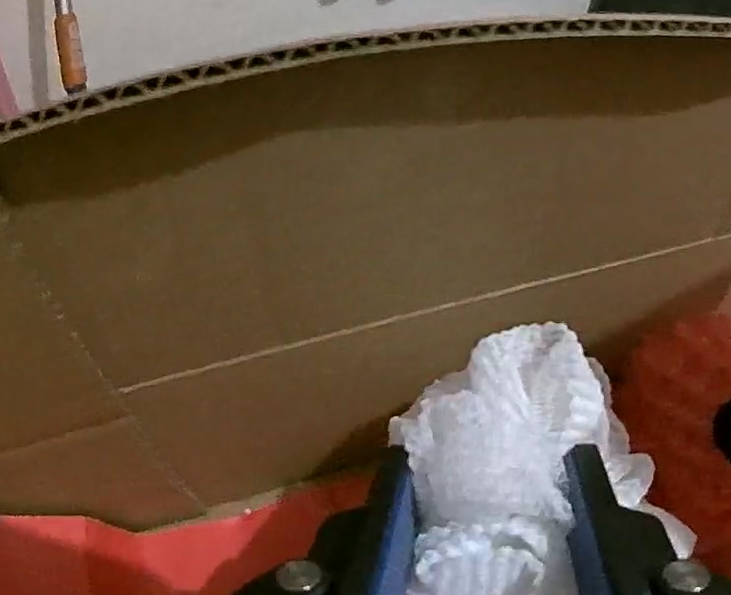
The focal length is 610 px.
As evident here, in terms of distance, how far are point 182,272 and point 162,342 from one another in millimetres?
19

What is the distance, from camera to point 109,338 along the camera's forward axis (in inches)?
4.49

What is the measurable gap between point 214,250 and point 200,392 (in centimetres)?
4.2

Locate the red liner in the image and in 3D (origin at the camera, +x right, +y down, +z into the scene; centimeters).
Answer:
[95,574], at (-7.9, 7.5, 14.5)

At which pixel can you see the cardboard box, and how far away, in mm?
[391, 220], 115 mm

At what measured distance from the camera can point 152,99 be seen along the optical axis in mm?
84

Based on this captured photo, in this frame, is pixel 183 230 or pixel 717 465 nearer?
pixel 183 230

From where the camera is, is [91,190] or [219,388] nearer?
[91,190]

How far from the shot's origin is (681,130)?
117 mm

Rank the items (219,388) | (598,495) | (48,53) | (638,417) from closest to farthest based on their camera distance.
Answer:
1. (598,495)
2. (219,388)
3. (638,417)
4. (48,53)

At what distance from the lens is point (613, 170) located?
0.121 meters

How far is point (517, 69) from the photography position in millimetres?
97

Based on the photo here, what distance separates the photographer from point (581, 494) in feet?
0.302

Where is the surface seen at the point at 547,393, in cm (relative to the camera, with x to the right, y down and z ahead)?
(3.7, 2.0, 11.8)

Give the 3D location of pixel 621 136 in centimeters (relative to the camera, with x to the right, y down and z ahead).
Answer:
(5.2, -3.4, 11.4)

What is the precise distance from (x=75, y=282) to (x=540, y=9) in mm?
1078

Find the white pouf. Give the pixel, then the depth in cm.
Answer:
[518, 515], 9.7 cm

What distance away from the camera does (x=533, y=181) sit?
11.8cm

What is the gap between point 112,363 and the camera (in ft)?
0.392

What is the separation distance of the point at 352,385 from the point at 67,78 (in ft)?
2.426
